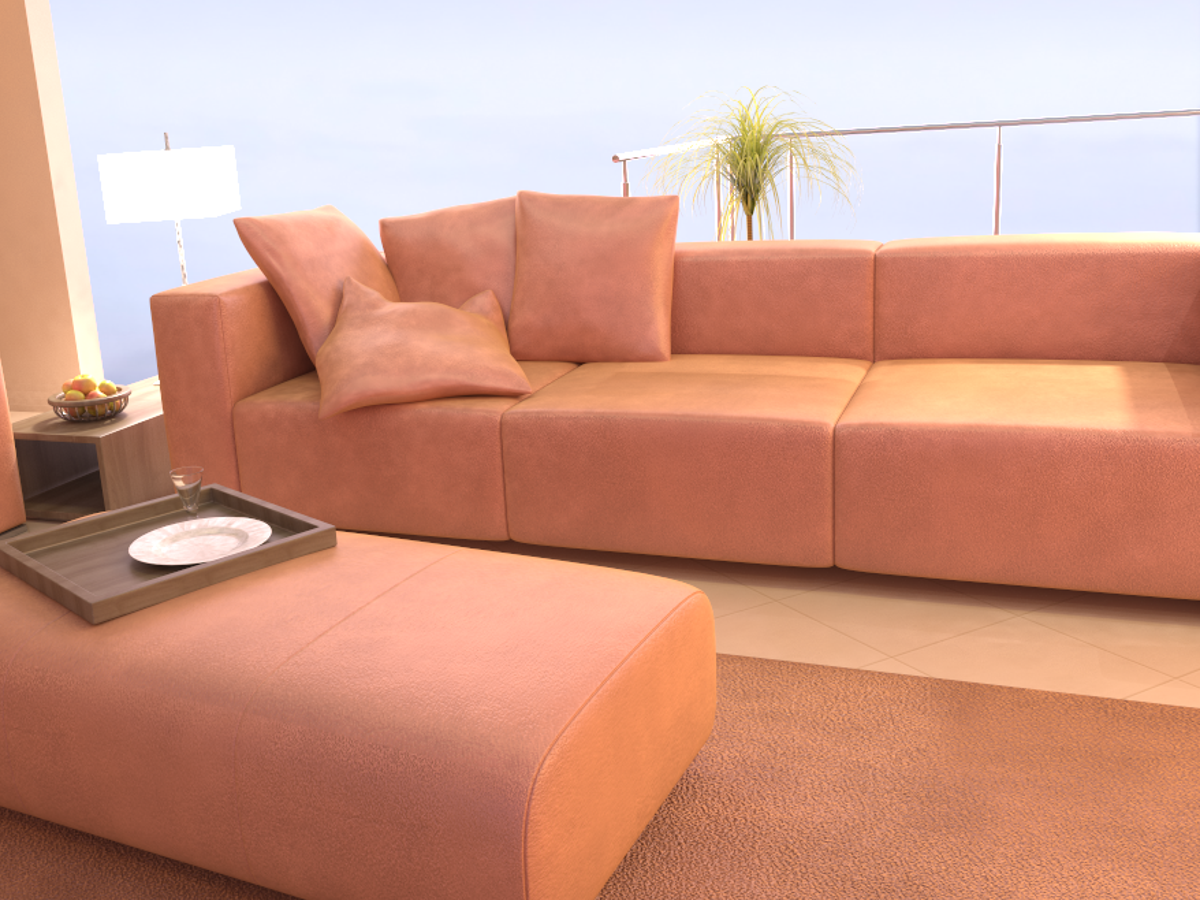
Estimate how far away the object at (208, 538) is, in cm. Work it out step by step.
Edges: (128, 552), (271, 529)
Real size ≈ 24.9 cm
Size in pixels = √((271 - 128)² + (552 - 529)²) = 145 px
Focal length ≈ 1210 px
Distance = focal length · real size / size in pixels = 1210 · 24.9 / 145 = 207.8 cm
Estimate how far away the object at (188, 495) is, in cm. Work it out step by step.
Edges: (191, 466), (191, 517)
Real size ≈ 9.6 cm
Size in pixels = 517 - 466 = 51 px
Distance = focal length · real size / size in pixels = 1210 · 9.6 / 51 = 227.8 cm
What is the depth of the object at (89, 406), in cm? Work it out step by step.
Edges: (48, 403), (131, 394)
Real size ≈ 24.5 cm
Size in pixels = √((131 - 48)² + (403 - 394)²) = 83 px
Distance = focal length · real size / size in pixels = 1210 · 24.5 / 83 = 357.2 cm
